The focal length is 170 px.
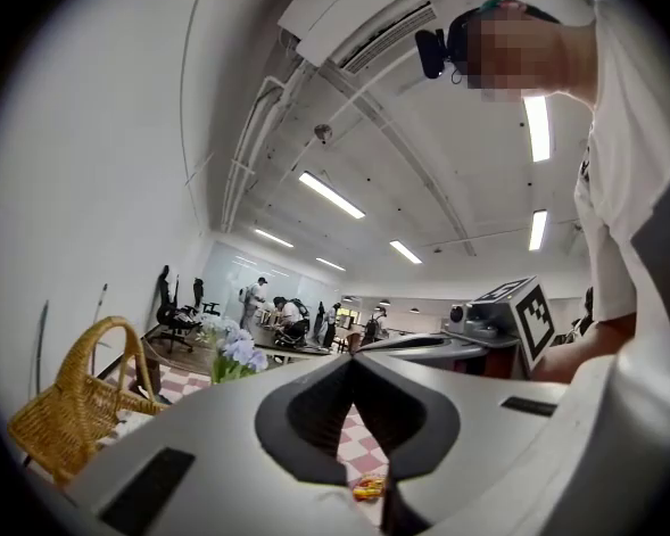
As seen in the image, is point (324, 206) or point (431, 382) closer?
point (431, 382)

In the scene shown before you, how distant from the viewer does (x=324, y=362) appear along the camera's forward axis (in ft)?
0.299

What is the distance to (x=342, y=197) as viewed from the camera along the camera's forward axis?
7.942 feet

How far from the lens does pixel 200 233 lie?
3.237 meters

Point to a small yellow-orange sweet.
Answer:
(367, 487)

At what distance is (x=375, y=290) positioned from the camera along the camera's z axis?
5.516 metres

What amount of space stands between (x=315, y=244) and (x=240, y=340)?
5.681 metres

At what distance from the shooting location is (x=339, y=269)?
6268 mm

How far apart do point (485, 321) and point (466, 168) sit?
2865mm

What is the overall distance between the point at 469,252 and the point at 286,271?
205.95 inches

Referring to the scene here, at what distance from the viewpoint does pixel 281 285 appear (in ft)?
17.094

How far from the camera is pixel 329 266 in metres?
6.104

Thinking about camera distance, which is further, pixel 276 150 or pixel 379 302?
pixel 379 302

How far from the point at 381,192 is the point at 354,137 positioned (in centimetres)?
122.3

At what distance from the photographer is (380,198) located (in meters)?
3.222

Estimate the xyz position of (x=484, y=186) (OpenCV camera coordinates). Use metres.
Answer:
(2.284, -1.288, 1.981)

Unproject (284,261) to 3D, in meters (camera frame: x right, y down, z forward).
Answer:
(-1.583, -0.218, 5.366)

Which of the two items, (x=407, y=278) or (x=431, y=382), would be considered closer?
(x=431, y=382)
